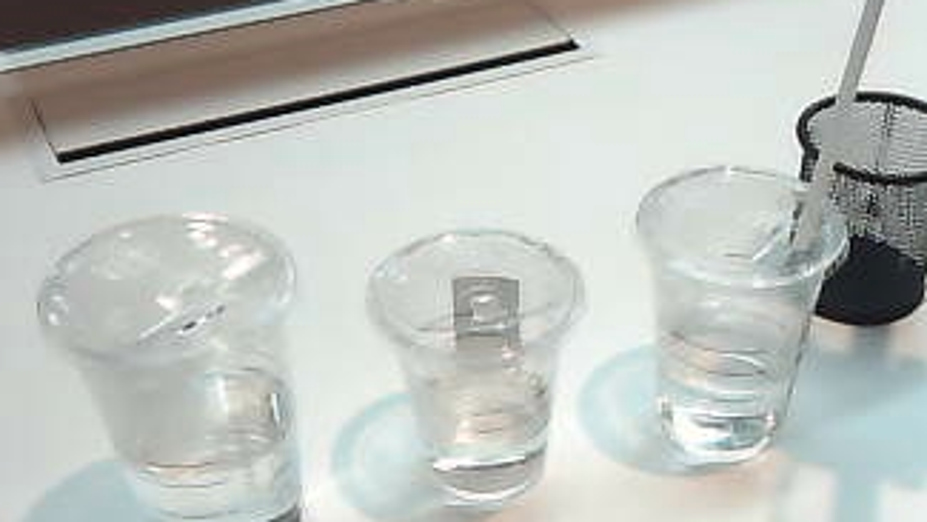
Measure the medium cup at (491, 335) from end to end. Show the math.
True size: about 12.0 cm
Endpoints: (451, 231), (541, 466)
Size in the image = sqrt((541 - 451)^2 + (466 - 231)^2) = 252 px
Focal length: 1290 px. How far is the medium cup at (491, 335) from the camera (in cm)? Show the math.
Distance from the camera = focal length * true size / size in the image = 1290 * 12.0 / 252 = 61.4 cm
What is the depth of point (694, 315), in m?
0.593
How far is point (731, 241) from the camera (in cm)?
61.1
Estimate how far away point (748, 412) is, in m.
0.632
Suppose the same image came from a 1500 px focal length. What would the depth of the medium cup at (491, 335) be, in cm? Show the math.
Distance from the camera = focal length * true size / size in the image = 1500 * 12.0 / 252 = 71.4 cm
